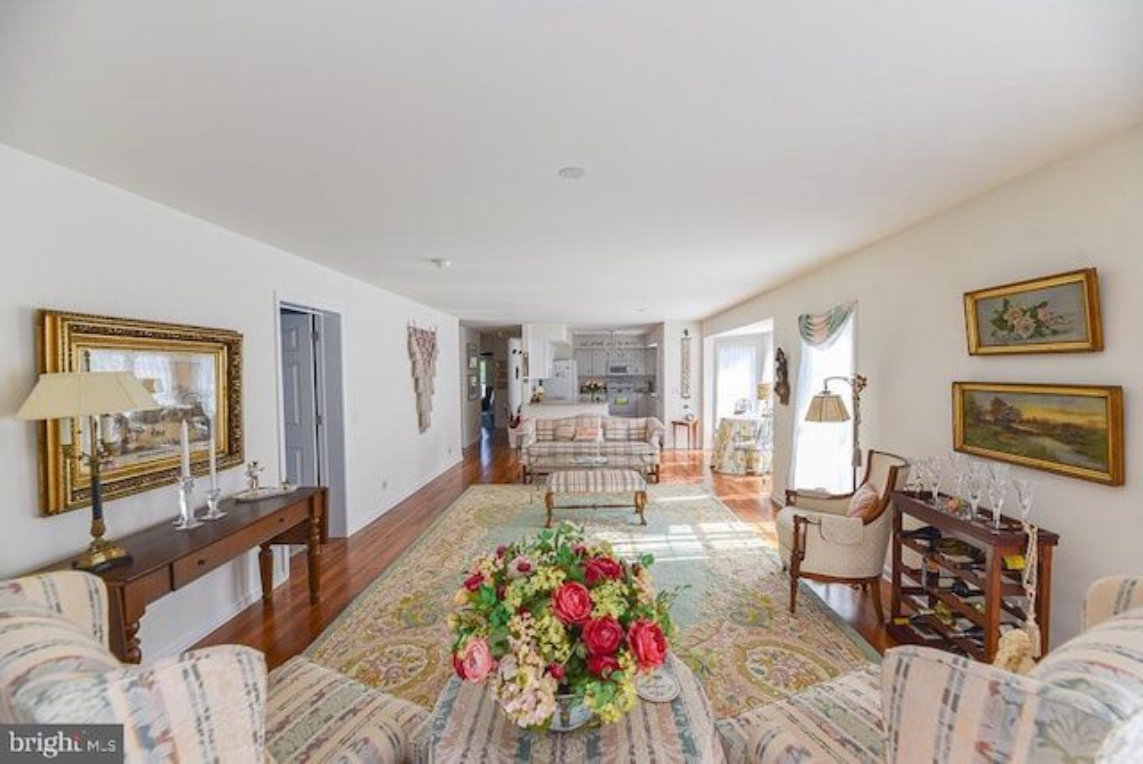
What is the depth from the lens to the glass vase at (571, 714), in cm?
136.2
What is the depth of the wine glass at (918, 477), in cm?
286.9
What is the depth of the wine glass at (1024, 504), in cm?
216.6
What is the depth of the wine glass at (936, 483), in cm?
268.8
